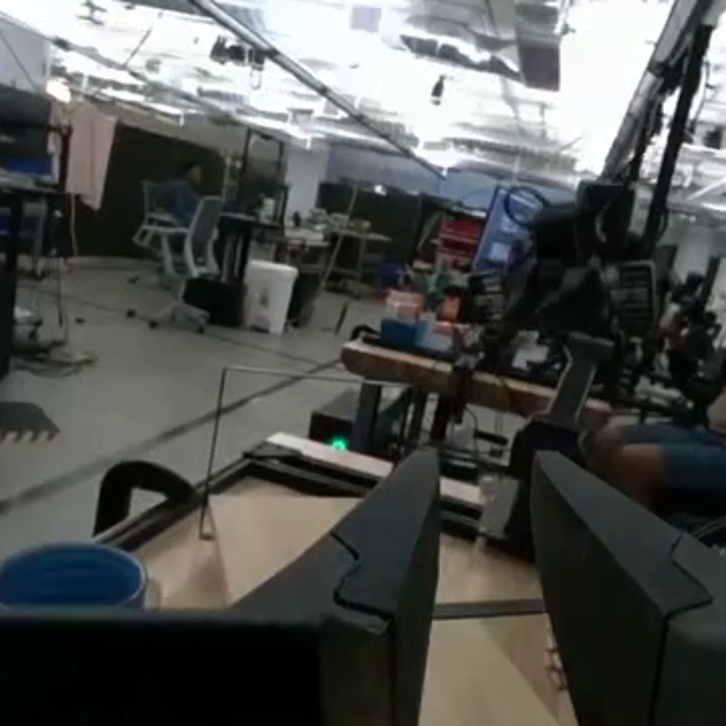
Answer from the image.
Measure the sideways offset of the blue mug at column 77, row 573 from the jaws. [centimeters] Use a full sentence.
The lateral move that lines the hand up with the blue mug at column 77, row 573 is 24.0 centimeters to the left.
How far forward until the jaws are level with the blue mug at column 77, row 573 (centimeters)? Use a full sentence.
The along-axis distance from the fingertips to the blue mug at column 77, row 573 works out to 24.8 centimeters.
